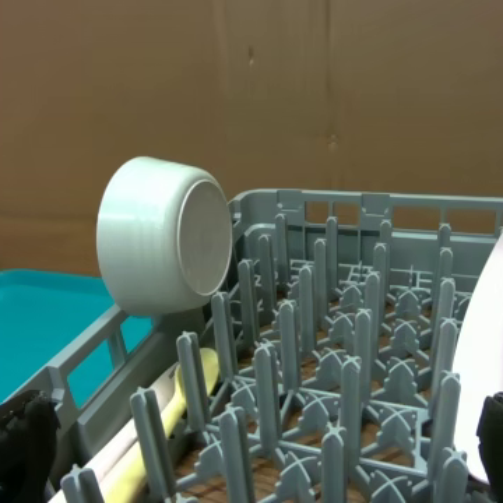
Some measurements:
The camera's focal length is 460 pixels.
Operator: Is the bowl located at (x=164, y=217) less than 500 mm from where the fingers end?
Robot: Yes
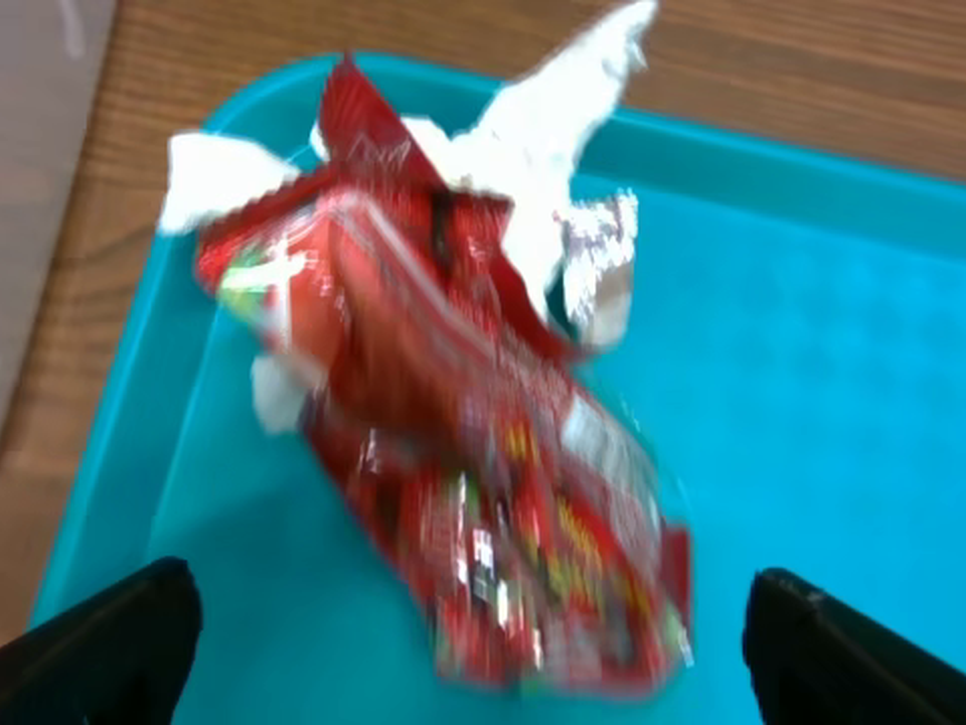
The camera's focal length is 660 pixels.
Operator: Is the teal tray located at (x=860, y=369) less than 230 mm from where the fingers end?
Robot: Yes
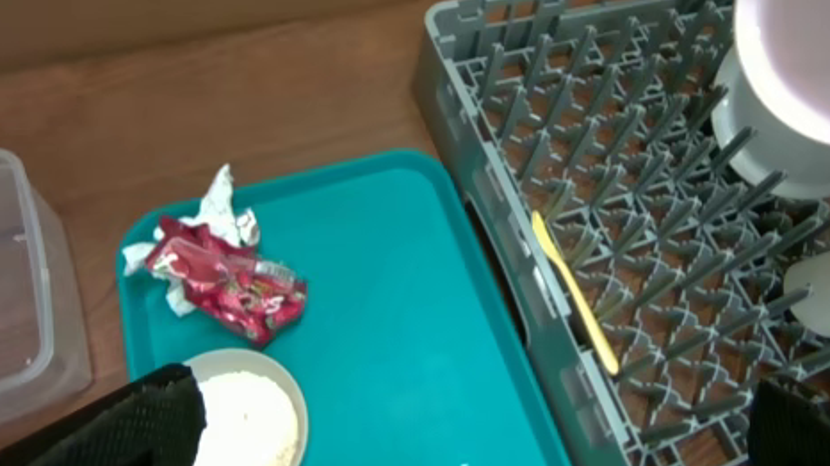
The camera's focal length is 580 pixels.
Operator: Is the teal tray located at (x=433, y=436) less than 900 mm from where the fingers end?
Robot: Yes
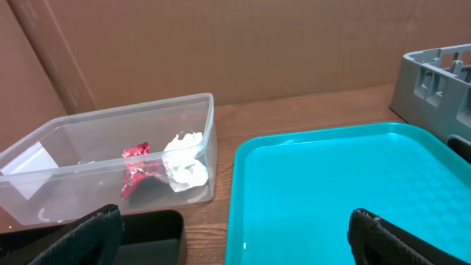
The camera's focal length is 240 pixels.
Operator: Is the teal tray located at (x=380, y=168) less than 100 mm from where the fingers end?
Robot: No
